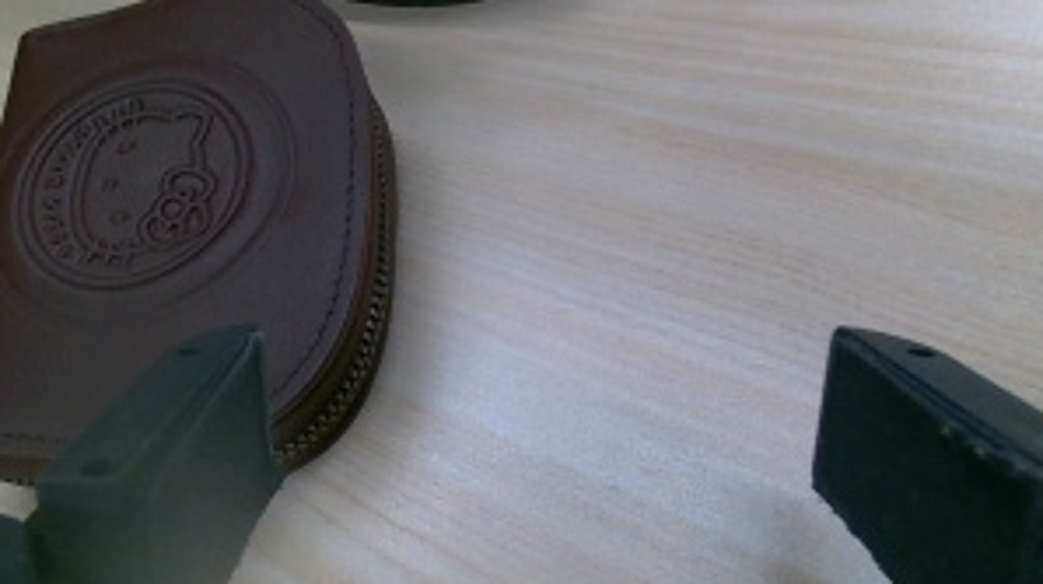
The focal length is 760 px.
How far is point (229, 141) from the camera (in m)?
0.151
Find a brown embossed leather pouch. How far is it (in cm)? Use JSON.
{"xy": [190, 215], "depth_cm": 14.6}
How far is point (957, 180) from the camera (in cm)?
14.7
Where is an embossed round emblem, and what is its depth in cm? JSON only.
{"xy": [127, 201], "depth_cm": 14.9}
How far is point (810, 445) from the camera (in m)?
0.131
